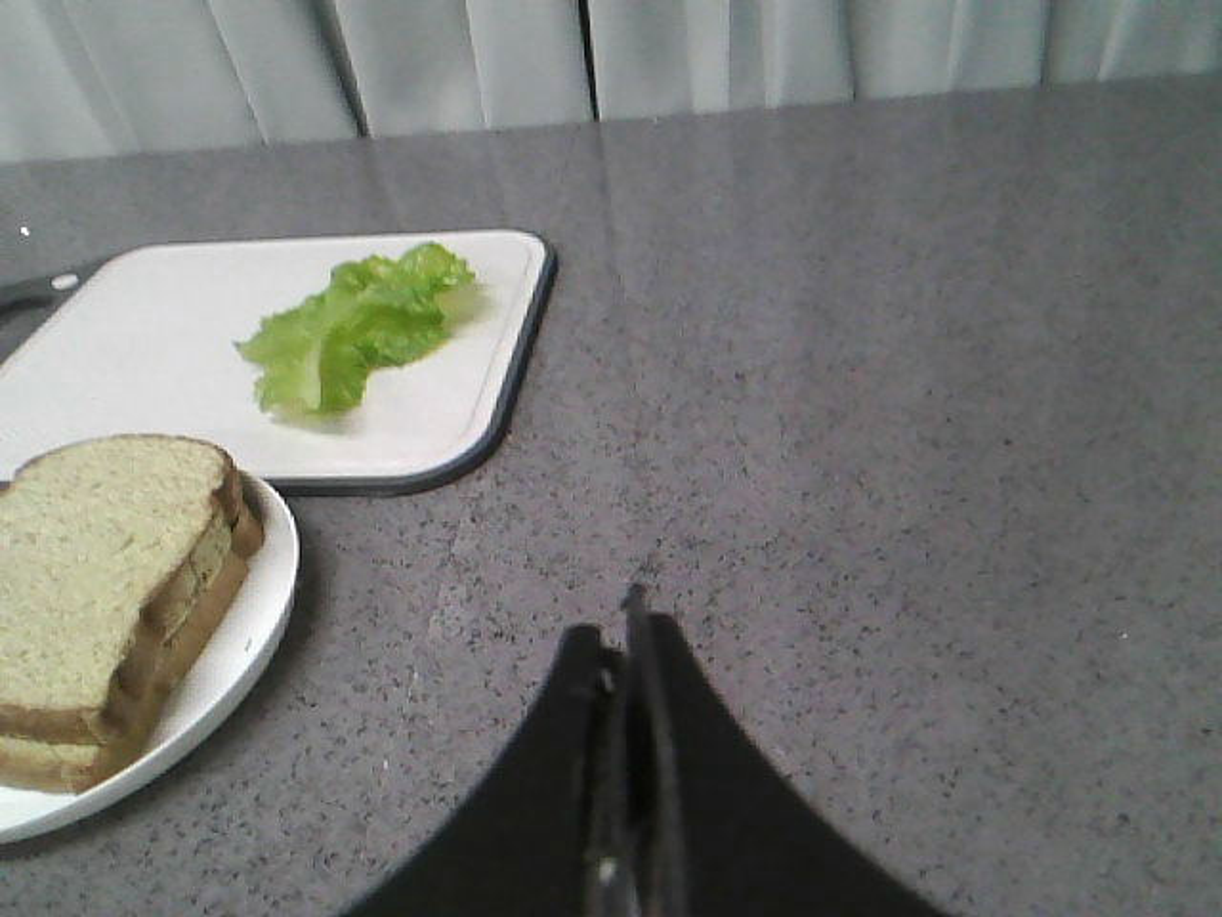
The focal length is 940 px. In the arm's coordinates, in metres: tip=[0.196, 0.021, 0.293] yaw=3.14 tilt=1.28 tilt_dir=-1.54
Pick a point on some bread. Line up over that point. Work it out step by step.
Bread: at (96, 575)
Where the gripper would land: below the picture
Gap right in the picture ≈ -0.215 m
Gap up in the picture ≈ 0.177 m
Picture right, in the arm's axes = (cos(yaw), sin(yaw)) = (cos(3.14), sin(3.14)) = (-1.000, 0.002)
Picture up, in the arm's axes = (-sin(yaw), cos(yaw)) = (-0.002, -1.000)
Move = gap right · picture right + gap up · picture up = -0.215 · (-1.000, 0.002) + 0.177 · (-0.002, -1.000) = (0.215, -0.177) m
Target = tip + move = (0.196, 0.021) + (0.215, -0.177) = (0.411, -0.156) m
Distance to move = √(0.215² + (-0.177)²) = 0.278 m
Lined up to begin with (within 0.02 m)? 0.278 ≥ 0.02, so no
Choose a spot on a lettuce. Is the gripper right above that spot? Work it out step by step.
Lettuce: at (358, 331)
Where the gripper would land: below the picture
Gap right in the picture ≈ -0.160 m
Gap up in the picture ≈ 0.364 m
Picture right, in the arm's axes = (cos(yaw), sin(yaw)) = (cos(3.14), sin(3.14)) = (-1.000, 0.002)
Picture up, in the arm's axes = (-sin(yaw), cos(yaw)) = (-0.002, -1.000)
Move = gap right · picture right + gap up · picture up = -0.160 · (-1.000, 0.002) + 0.364 · (-0.002, -1.000) = (0.159, -0.364) m
Target = tip + move = (0.196, 0.021) + (0.159, -0.364) = (0.355, -0.343) m
Distance to move = √(0.159² + (-0.364)²) = 0.397 m
Lined up (within 0.02 m)? 0.397 ≥ 0.02, so no
